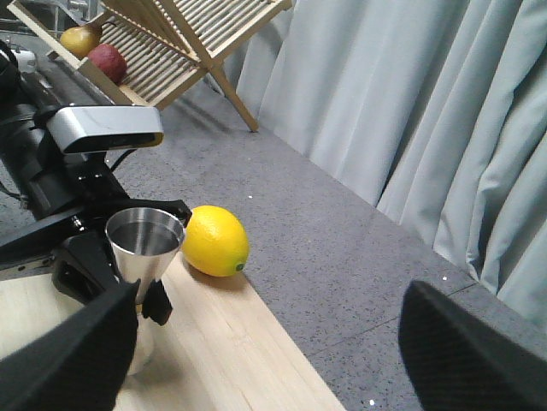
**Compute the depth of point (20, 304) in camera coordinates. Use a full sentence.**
In camera coordinates, point (20, 304) has a depth of 348 millimeters.

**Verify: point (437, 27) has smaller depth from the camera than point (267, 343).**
Nope

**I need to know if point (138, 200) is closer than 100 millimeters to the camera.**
Nope

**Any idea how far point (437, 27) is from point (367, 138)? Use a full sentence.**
The real-world distance between point (437, 27) and point (367, 138) is approximately 197 millimeters.

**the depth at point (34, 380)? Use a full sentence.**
The distance from the camera to point (34, 380) is 69 millimeters.

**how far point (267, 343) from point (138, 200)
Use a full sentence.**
The real-world distance between point (267, 343) and point (138, 200) is approximately 171 millimeters.

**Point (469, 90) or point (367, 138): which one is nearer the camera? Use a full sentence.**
Of point (367, 138) and point (469, 90), the one nearer the lens is point (469, 90).

